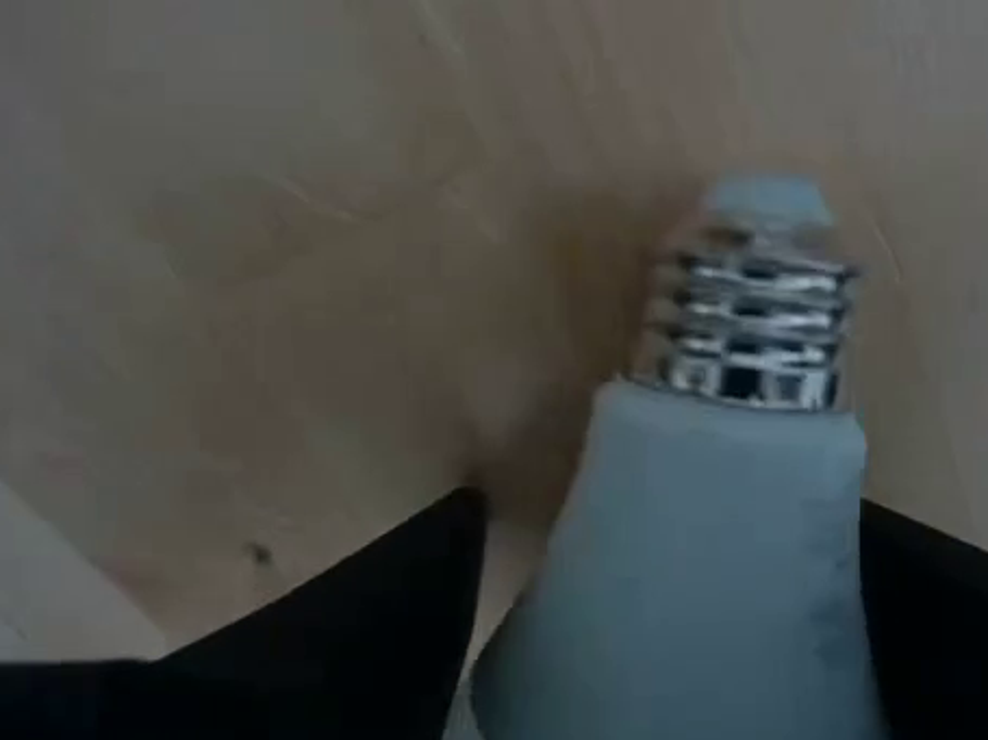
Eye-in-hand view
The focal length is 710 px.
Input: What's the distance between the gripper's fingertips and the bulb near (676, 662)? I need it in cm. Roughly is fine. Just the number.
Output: 3
